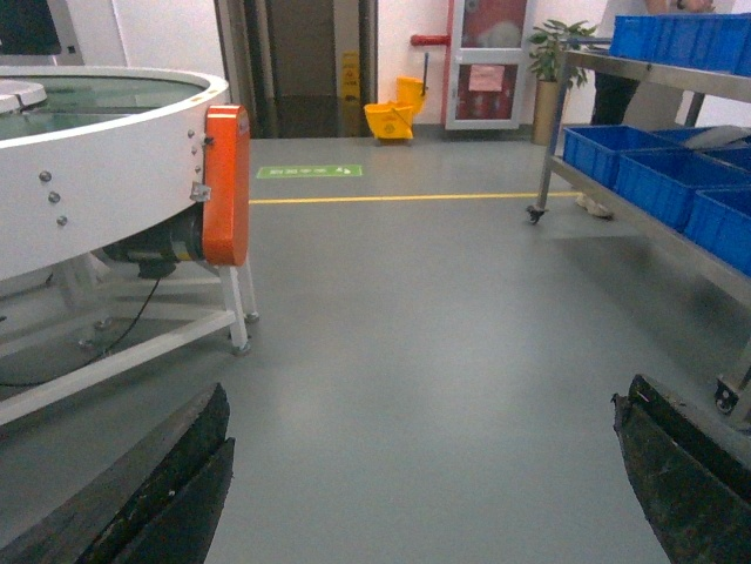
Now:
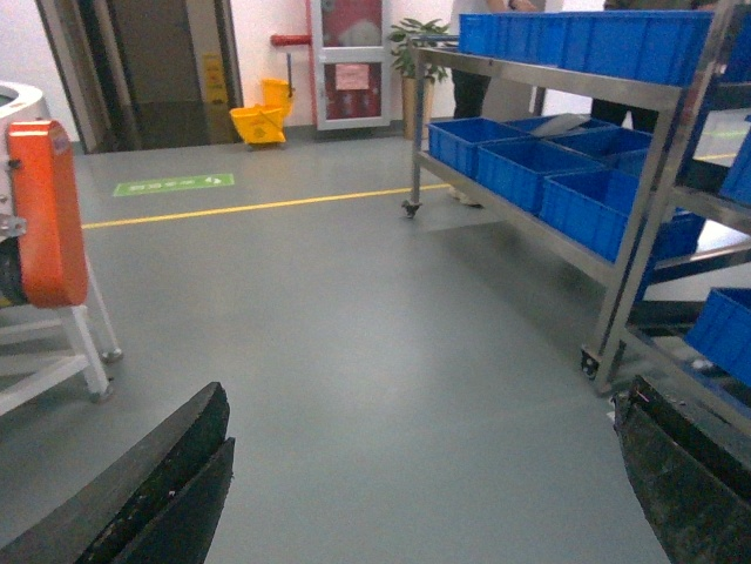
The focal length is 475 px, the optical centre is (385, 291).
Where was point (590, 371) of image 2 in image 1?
[725, 405]
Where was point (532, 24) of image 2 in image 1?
[702, 26]
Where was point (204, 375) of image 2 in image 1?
[322, 346]
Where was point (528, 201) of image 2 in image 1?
[672, 216]
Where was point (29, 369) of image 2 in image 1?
[192, 317]
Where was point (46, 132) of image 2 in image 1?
[235, 115]
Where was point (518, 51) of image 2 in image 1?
[681, 55]
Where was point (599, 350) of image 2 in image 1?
[739, 383]
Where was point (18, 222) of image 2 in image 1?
[205, 190]
